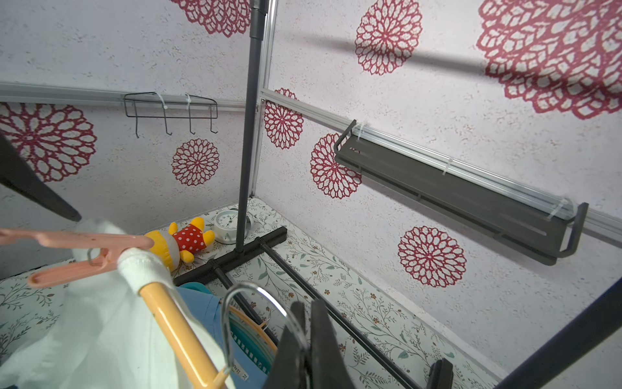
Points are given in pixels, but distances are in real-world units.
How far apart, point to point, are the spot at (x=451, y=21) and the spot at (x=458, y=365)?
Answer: ~75.0 cm.
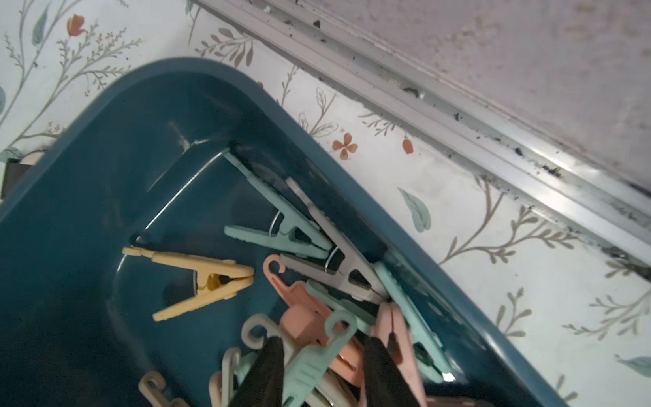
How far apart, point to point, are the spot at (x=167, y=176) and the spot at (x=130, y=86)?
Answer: ~5.9 cm.
